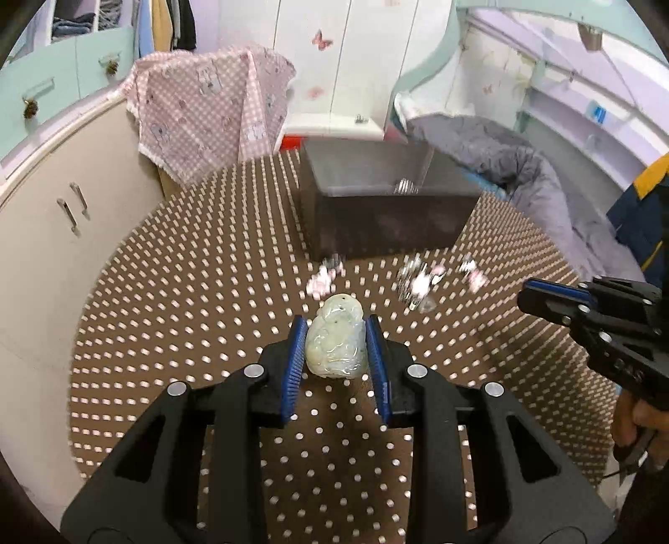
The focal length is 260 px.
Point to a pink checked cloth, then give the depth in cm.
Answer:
(208,109), 69.9 cm

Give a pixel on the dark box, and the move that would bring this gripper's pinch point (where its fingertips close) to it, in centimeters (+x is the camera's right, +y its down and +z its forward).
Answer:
(384,209), offset (3.4, -6.9, 4.4)

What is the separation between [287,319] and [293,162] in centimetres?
21.8

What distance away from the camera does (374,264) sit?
212 mm

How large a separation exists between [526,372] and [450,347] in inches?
3.11

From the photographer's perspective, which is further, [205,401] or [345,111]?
[345,111]

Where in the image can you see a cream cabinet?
[62,217]

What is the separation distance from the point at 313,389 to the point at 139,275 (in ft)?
0.541

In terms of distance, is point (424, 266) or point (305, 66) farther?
point (305, 66)

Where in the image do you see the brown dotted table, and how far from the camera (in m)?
(188,314), 0.159 m

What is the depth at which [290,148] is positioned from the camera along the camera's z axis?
1258 millimetres

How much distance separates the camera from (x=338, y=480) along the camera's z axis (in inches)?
3.99

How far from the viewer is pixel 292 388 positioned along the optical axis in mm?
82

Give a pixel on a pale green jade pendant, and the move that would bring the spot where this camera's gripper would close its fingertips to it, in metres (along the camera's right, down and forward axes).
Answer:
[335, 343], offset (0.000, 0.004, -0.016)

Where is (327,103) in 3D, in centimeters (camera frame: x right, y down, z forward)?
(-5.4, -96.3, 140.2)

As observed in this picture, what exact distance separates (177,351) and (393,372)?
137 millimetres

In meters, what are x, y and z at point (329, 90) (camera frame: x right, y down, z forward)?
(-0.040, -1.025, 1.336)

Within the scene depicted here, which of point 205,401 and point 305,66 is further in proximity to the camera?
point 305,66

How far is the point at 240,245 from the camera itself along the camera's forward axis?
207 mm

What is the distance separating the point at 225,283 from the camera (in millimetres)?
180

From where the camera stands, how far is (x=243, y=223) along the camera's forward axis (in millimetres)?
224

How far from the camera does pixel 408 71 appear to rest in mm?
1271
